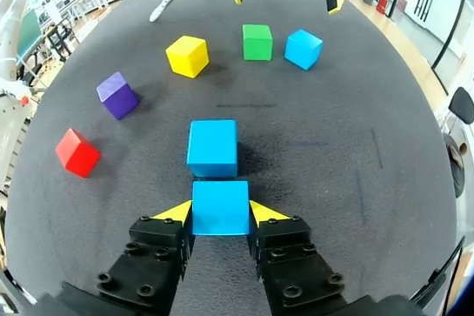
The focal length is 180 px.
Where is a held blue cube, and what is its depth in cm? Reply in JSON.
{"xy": [220, 206], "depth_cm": 9.1}
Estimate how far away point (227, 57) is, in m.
0.193
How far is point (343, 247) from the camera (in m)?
0.095
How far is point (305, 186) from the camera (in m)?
0.122
